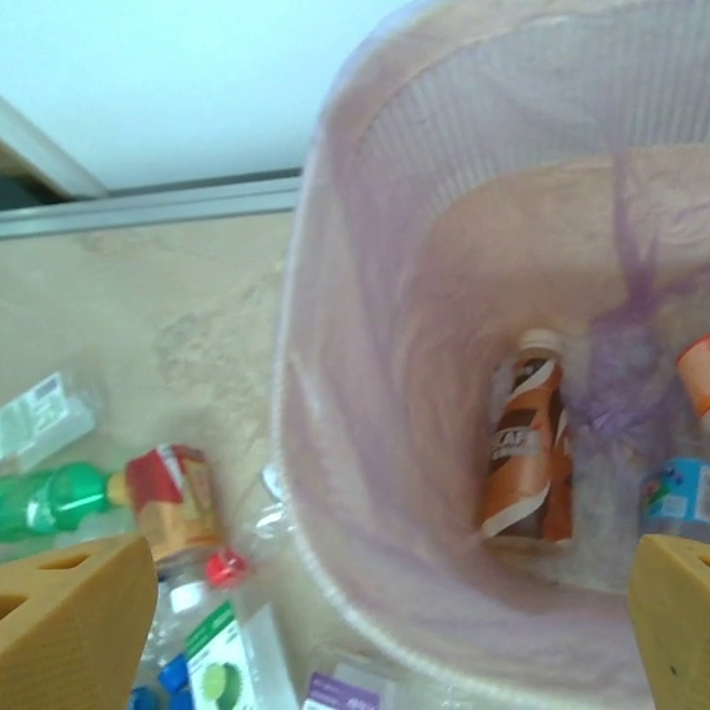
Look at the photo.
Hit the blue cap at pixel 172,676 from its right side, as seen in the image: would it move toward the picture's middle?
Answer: no
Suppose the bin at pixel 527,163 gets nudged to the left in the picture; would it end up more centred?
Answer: yes
